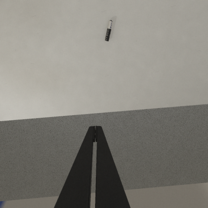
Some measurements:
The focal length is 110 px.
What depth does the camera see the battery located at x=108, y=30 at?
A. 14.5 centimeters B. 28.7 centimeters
B
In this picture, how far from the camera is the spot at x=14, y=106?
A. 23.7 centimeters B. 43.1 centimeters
B
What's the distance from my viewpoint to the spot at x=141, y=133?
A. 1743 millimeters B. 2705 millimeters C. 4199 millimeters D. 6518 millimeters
A
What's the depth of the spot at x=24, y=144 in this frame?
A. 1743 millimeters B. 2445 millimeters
A
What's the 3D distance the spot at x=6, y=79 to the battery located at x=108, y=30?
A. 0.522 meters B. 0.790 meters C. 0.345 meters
C
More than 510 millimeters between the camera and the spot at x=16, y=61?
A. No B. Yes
A
